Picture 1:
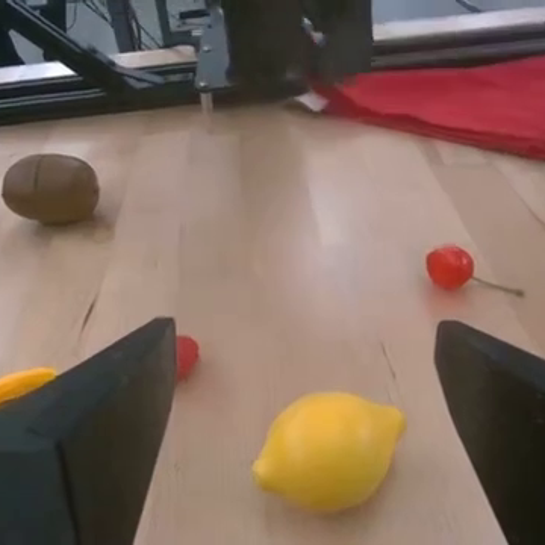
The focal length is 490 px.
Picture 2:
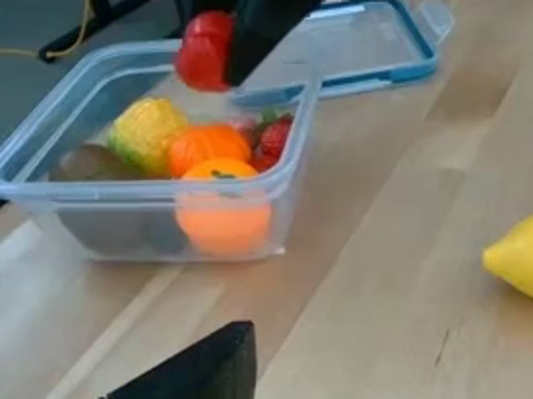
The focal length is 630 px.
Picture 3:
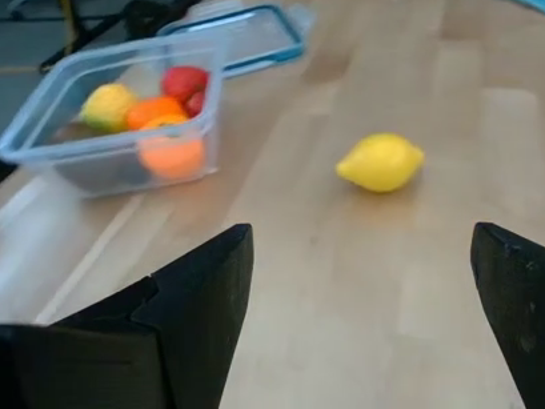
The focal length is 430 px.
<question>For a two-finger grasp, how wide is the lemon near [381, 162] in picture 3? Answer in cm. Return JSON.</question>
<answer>{"value_cm": 4.8}</answer>
